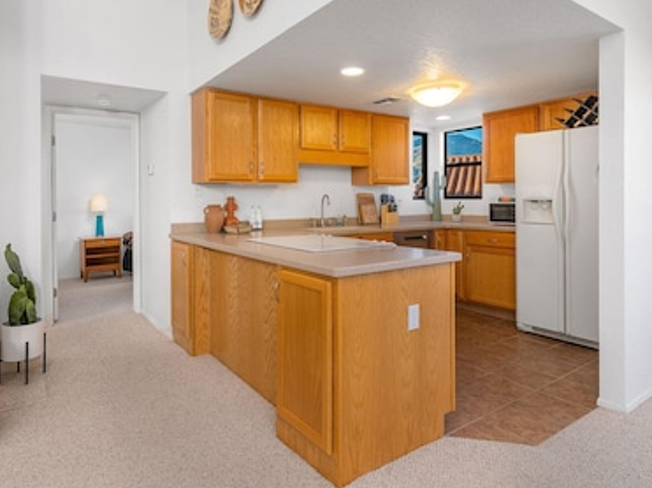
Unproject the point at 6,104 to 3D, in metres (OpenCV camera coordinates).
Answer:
(-2.23, -0.98, 2.74)

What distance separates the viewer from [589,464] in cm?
204

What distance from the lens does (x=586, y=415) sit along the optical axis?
8.16 feet

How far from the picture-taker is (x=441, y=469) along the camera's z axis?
1956mm

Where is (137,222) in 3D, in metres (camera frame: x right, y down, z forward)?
(-1.94, -0.24, 4.23)

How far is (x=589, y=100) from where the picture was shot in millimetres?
3672

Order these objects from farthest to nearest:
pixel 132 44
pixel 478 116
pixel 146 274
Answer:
pixel 478 116, pixel 146 274, pixel 132 44

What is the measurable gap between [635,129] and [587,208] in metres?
0.98

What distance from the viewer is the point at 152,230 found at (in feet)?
13.0

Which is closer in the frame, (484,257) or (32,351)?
(32,351)

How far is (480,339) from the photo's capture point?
3.75 meters

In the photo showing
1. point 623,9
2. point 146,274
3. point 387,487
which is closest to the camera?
point 387,487

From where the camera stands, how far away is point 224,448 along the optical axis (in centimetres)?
206

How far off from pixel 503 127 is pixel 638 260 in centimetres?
232

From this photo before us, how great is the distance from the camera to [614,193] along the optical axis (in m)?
2.48

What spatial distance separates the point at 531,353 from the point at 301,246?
6.81 feet

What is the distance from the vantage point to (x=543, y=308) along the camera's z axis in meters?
3.78

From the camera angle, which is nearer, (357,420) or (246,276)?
(357,420)

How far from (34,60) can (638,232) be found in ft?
13.3

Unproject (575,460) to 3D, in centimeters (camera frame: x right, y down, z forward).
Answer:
(108, 94, 206)

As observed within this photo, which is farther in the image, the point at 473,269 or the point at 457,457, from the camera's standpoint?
the point at 473,269

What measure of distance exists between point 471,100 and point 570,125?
2.81 ft

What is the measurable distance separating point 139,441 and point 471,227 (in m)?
3.55
